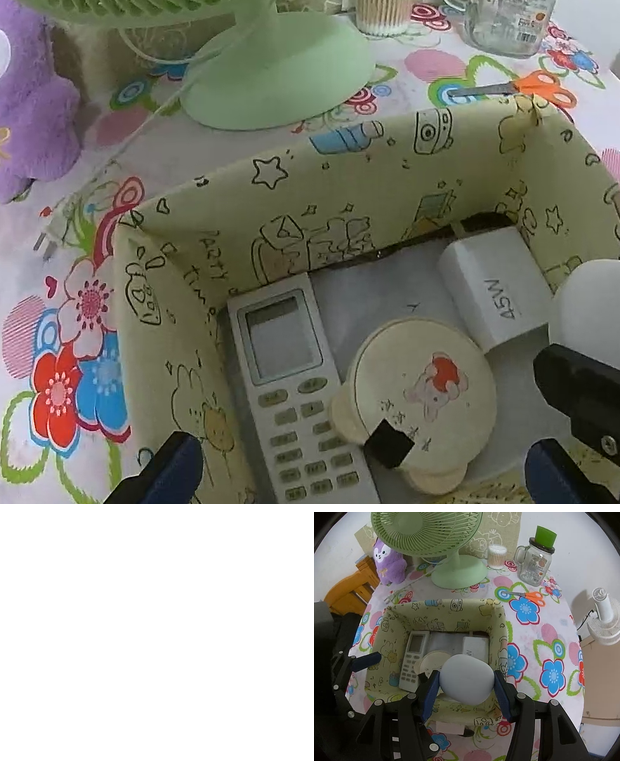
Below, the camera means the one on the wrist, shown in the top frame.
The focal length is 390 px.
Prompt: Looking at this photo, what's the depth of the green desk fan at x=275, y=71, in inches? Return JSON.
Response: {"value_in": 11.5}

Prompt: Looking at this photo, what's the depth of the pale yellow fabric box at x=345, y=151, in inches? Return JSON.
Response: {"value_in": 5.6}

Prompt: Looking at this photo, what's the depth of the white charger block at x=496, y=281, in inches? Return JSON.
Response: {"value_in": 6.7}

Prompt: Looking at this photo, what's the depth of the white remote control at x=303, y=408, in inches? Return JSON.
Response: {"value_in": 6.2}

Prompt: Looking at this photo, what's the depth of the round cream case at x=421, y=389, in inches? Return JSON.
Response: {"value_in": 6.1}

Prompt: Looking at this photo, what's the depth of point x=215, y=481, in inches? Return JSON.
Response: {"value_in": 4.6}

